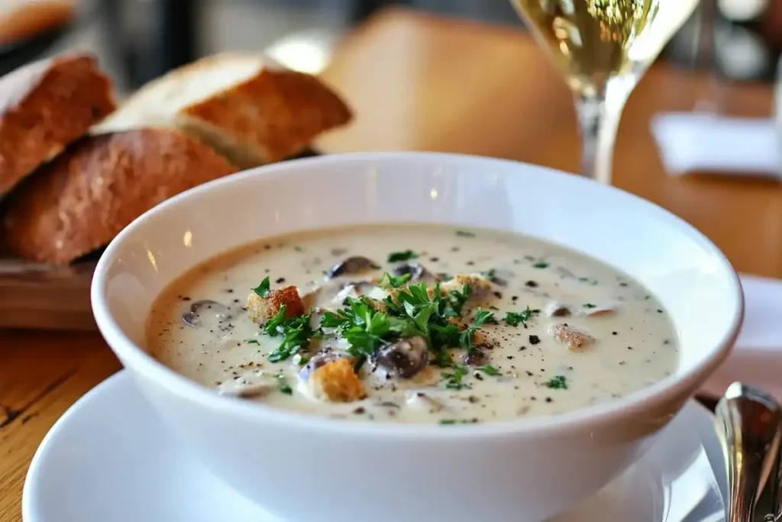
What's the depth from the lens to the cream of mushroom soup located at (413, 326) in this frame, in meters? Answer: 0.380 meters
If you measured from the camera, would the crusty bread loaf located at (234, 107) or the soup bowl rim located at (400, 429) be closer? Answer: the soup bowl rim
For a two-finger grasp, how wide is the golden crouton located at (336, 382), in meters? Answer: 0.014 meters
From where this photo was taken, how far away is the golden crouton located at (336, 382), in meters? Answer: 0.354 meters
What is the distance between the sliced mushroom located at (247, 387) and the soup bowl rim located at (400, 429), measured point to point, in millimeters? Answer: 63 millimeters
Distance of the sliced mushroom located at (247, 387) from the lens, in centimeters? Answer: 36.1 centimeters
